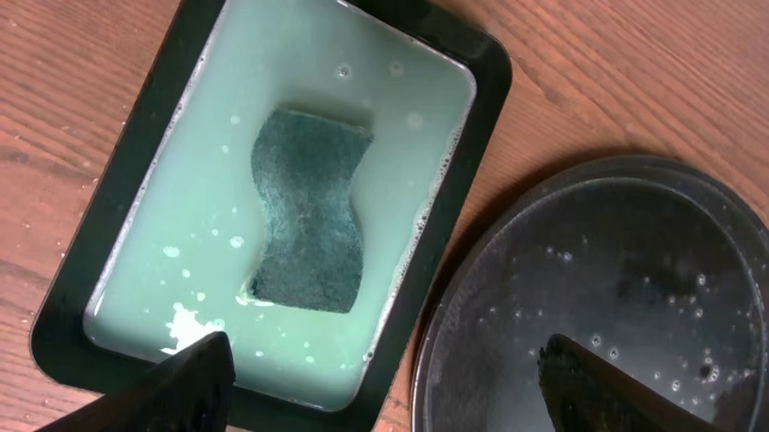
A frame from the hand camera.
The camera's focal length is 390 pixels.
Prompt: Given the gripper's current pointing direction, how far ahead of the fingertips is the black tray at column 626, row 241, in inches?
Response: Roughly 8.0 in.

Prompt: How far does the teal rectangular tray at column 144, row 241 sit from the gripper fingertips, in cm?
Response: Roughly 19.9 cm.

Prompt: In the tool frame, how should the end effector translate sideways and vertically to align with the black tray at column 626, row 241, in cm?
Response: Right by 19.5 cm; down by 8.5 cm.

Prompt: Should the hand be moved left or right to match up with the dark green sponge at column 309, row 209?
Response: Left.

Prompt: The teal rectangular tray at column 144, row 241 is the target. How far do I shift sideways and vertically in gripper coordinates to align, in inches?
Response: Left by 5.7 in; down by 1.7 in.

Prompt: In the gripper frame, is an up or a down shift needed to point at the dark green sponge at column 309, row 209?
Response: Down.

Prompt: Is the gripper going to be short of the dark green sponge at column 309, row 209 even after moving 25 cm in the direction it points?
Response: Nope.

